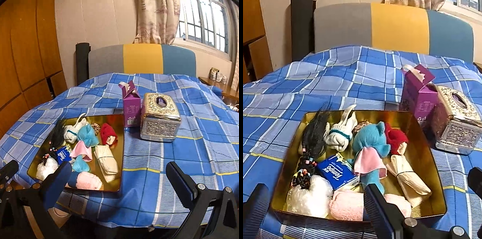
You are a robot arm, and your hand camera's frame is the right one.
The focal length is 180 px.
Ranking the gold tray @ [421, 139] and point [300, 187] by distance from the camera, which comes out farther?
the gold tray @ [421, 139]

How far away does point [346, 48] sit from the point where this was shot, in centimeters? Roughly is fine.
92 cm

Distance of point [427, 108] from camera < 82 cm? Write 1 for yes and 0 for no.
1

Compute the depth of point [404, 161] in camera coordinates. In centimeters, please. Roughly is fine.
34 cm

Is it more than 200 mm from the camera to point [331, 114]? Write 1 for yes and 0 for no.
1

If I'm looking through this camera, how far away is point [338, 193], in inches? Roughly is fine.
10 in

